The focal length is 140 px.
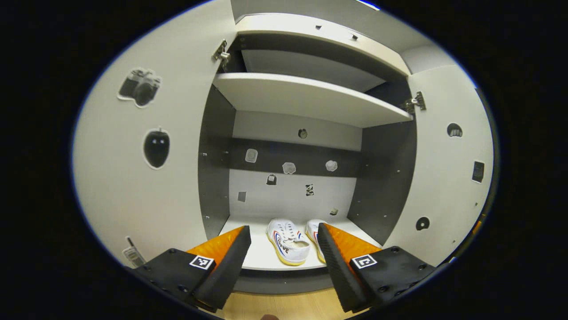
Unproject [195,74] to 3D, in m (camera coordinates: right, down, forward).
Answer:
(-0.122, -0.137, 0.131)

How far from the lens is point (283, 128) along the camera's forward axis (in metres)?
0.504

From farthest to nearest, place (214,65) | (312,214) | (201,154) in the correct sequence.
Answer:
1. (312,214)
2. (201,154)
3. (214,65)

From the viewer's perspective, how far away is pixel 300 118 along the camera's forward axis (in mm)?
503

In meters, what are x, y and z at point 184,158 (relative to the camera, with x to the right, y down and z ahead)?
(-0.137, -0.006, 0.161)

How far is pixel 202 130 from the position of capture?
227mm

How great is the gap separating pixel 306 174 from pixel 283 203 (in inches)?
6.35

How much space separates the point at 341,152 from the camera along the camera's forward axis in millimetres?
542

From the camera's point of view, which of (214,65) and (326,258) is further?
(214,65)

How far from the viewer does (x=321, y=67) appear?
1.272 feet

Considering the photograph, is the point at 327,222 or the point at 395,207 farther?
the point at 327,222

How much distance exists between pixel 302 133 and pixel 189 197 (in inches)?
17.38

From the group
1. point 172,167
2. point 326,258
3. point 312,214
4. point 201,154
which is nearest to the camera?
point 326,258

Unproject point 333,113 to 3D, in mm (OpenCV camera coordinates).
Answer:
(159, -178, 417)

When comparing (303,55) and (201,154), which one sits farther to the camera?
(303,55)

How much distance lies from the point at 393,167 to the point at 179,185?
0.542 m

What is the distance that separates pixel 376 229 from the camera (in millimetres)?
382

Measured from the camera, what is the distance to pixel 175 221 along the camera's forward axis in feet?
0.424

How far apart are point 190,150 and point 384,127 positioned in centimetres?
57.6

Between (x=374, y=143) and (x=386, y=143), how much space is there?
0.070m

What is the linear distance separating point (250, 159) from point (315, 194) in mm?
306

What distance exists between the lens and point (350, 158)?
0.552m

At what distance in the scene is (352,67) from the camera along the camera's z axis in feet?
1.104
